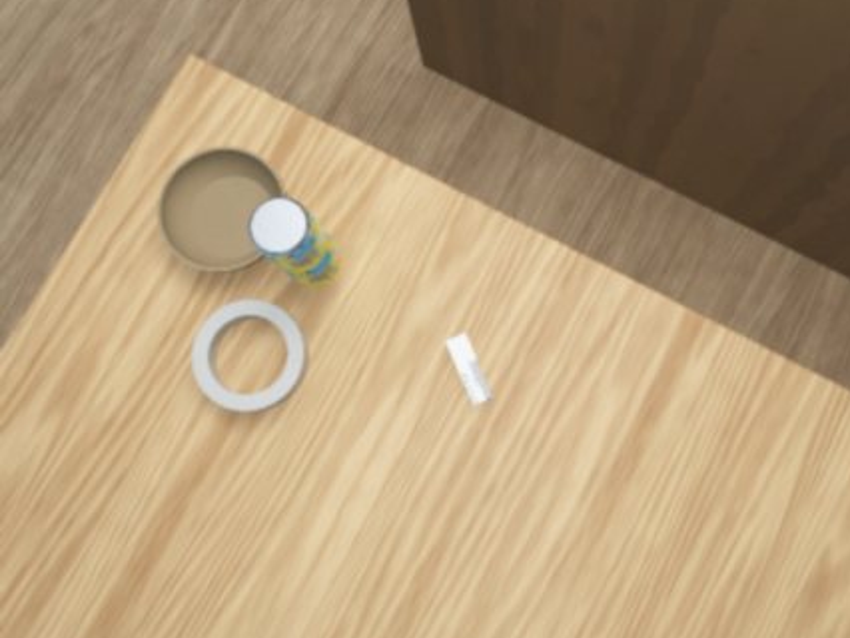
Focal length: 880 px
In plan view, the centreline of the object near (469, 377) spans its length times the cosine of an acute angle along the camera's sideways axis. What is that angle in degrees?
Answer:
67 deg
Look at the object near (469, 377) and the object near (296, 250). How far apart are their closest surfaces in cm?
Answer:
12.7 cm
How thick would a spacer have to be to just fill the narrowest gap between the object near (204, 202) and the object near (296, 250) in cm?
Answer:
0.6 cm
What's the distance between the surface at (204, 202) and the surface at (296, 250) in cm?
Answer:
19.7 cm
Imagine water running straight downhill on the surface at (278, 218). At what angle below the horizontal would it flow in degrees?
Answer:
0 deg
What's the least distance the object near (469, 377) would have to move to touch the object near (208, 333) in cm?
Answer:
13.3 cm
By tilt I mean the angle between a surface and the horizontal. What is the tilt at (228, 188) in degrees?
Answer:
1 deg
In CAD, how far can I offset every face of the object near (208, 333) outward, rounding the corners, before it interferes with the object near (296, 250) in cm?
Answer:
3.1 cm
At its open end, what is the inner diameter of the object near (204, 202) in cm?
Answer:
11.7 cm
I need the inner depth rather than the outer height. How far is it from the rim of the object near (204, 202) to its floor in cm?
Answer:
3.1 cm
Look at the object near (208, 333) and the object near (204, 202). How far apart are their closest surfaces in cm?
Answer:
2.9 cm
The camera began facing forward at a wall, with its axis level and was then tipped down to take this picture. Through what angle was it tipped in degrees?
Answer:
79 deg
